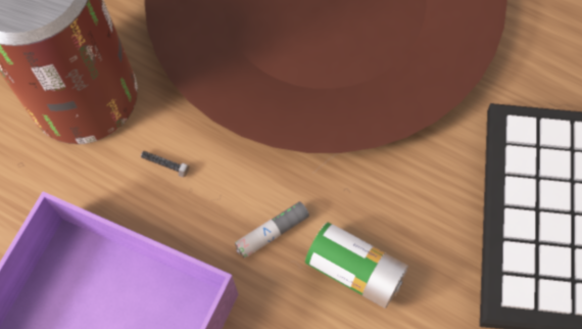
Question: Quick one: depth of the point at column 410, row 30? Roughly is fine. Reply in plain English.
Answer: The camera is separated from the point at column 410, row 30 by 0.53 meters.

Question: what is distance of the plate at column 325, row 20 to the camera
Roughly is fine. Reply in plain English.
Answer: From where the picture was taken, the plate at column 325, row 20 is about 0.54 meters away.

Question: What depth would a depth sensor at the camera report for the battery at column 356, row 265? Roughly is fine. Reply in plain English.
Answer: The distance from the camera to the battery at column 356, row 265 is 0.45 meters.

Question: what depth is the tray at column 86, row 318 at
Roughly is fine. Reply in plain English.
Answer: The tray at column 86, row 318 sits 0.47 meters from the camera.

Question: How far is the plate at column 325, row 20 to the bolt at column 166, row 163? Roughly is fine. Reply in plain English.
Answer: The vector from the plate at column 325, row 20 to the bolt at column 166, row 163 has a length of 0.13 meters.

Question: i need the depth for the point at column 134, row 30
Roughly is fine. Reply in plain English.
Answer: The point at column 134, row 30 appears at a camera distance of 0.54 meters.

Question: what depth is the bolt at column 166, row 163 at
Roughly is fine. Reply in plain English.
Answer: Along the camera's viewing axis, the bolt at column 166, row 163 is 0.50 meters out.

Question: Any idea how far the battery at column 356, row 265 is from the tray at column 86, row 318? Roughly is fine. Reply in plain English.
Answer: In the real scene, the battery at column 356, row 265 and the tray at column 86, row 318 are separated by 0.15 meters, point to point.

